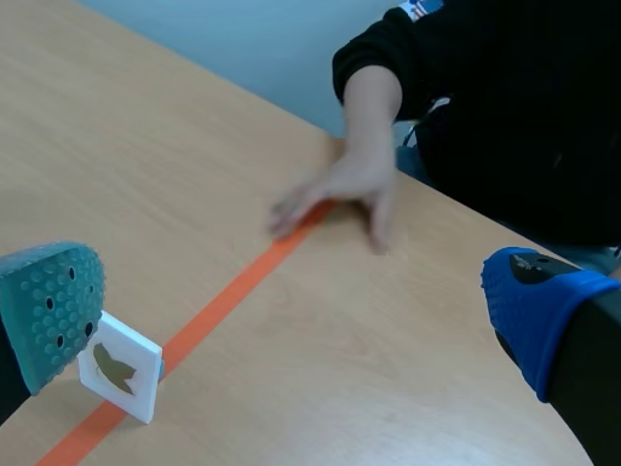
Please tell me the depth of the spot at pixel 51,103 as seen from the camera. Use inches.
Approximately 22.8 in.
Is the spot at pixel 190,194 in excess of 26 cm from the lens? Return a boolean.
true
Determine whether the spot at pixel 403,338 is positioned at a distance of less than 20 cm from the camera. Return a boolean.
false
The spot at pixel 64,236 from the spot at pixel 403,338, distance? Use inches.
Approximately 12.8 in.
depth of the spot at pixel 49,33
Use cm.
I'd say 69.4 cm.
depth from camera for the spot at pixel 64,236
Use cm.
Approximately 44.1 cm.
